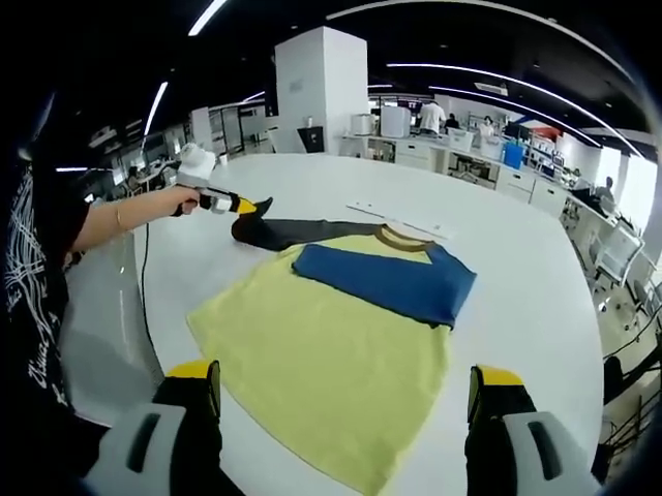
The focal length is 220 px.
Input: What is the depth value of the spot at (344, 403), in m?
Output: 0.203m
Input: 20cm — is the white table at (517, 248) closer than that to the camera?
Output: No
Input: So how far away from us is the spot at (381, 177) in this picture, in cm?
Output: 83.5cm
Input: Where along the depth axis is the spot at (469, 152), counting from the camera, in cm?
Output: 172.1cm
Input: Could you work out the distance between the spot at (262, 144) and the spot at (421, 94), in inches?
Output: 192.0in
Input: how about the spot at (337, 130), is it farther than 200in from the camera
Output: No
